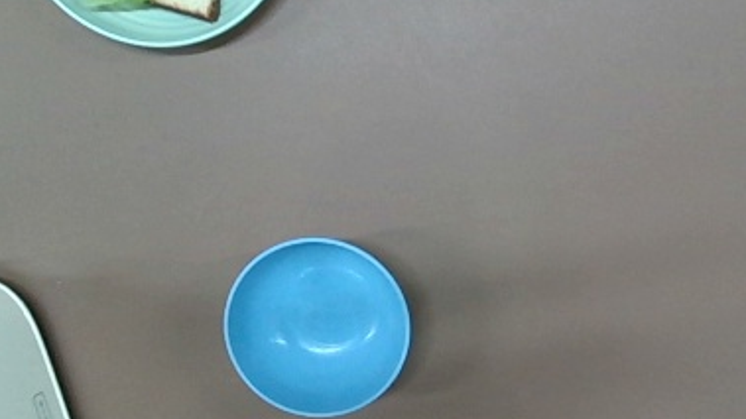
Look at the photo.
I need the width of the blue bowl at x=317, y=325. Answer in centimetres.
13.7 cm
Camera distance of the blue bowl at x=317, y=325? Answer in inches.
23.6 in
